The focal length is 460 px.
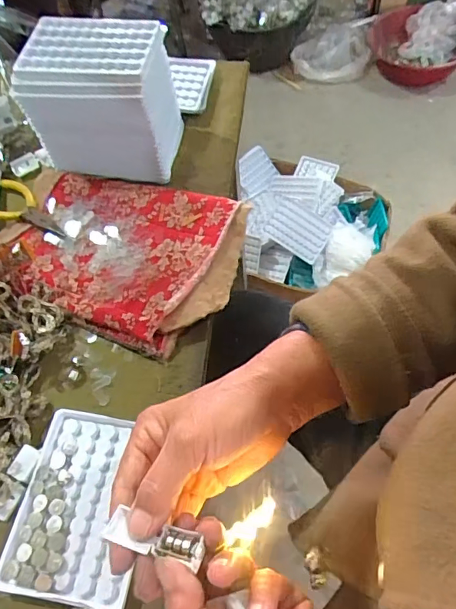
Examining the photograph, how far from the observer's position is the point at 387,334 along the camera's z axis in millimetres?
285

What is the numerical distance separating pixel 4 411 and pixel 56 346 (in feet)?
0.237

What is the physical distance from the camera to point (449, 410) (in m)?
0.233

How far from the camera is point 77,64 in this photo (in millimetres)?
432

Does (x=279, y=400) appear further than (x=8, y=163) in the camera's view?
No

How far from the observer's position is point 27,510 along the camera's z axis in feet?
1.095

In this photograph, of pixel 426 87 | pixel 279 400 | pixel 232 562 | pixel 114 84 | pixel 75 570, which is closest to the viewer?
pixel 232 562

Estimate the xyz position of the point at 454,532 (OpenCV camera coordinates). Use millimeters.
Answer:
(107, 107, 212)

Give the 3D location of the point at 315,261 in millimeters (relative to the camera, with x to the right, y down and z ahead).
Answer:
(179, -86, 942)

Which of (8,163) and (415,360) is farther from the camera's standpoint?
(8,163)

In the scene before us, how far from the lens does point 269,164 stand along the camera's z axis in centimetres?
106.5

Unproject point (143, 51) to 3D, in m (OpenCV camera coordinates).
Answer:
(-0.076, -0.227, 0.431)

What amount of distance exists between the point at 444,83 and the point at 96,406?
5.483 feet

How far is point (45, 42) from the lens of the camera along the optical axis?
0.447 meters

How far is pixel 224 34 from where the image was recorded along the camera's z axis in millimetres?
1680

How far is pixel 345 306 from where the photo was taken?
0.292 metres

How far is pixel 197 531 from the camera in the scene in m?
0.249

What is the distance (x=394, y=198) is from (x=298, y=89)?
57.7 cm

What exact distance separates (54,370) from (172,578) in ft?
0.747

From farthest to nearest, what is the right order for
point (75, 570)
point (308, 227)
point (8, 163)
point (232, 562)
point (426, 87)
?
point (426, 87) > point (308, 227) > point (8, 163) > point (75, 570) > point (232, 562)

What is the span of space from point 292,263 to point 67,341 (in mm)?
627

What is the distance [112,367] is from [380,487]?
0.243m

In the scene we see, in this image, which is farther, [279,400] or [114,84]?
[114,84]
